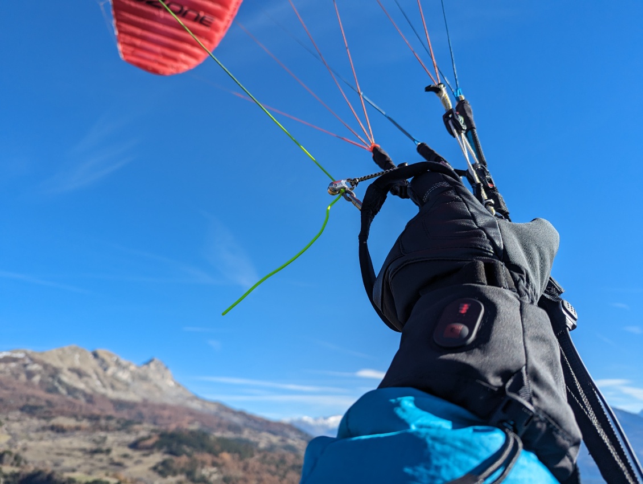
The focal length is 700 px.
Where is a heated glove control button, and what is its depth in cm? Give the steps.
Position in the image: (458, 323)
Opposite edges: (439, 345), (478, 300)
Apparent span = √((478 − 439)² + (345 − 300)²) = 60 px
True span ≈ 4.2 cm
Depth = focal length × true span ÷ apparent span = 700 × 4.2 ÷ 60 = 49.0 cm
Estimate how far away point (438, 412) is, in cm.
45.7
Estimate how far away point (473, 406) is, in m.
0.471
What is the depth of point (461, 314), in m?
0.499
